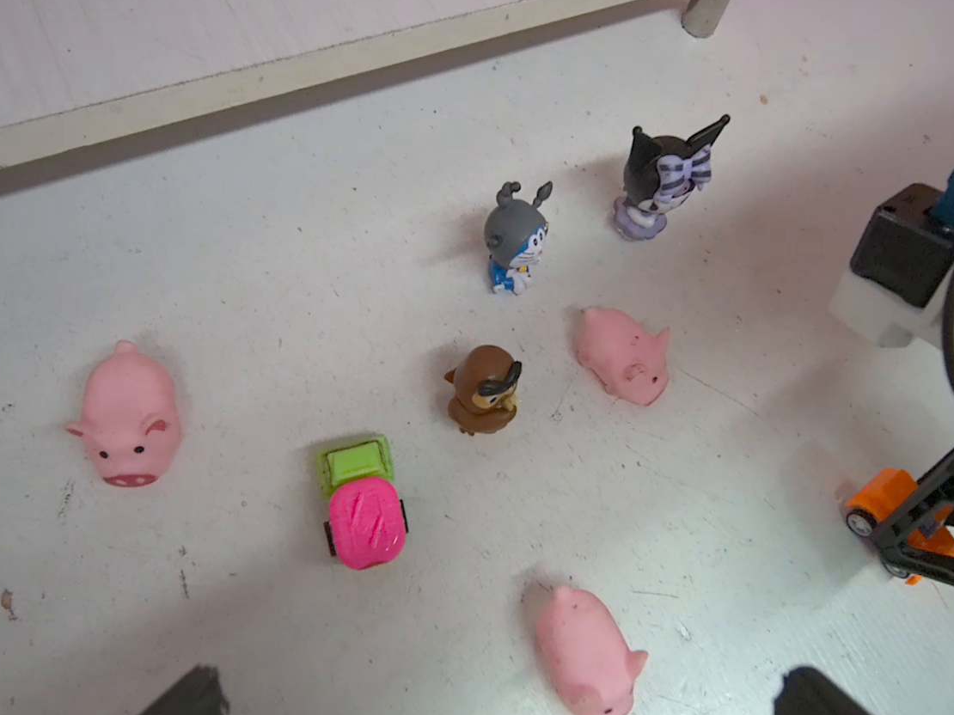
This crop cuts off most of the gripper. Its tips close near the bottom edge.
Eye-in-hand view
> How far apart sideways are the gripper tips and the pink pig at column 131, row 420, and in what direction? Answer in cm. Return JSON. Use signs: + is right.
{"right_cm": -13.3}
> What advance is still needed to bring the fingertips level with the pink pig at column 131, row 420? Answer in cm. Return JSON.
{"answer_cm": 11.8}
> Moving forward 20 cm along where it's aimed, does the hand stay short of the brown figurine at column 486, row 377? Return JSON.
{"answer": false}
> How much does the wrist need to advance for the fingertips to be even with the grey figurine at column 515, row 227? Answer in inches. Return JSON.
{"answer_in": 7.7}
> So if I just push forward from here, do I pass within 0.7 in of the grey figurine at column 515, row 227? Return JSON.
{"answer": false}
